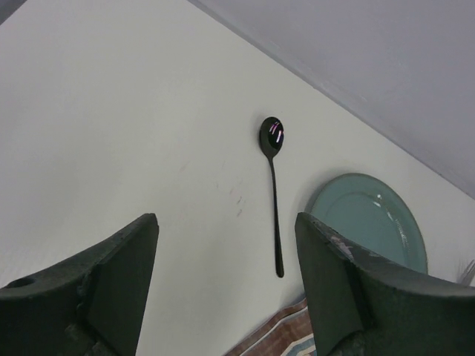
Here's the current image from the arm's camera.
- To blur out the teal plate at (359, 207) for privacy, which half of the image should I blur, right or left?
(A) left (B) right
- (B)
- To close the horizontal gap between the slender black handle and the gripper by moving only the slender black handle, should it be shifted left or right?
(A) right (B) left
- (B)
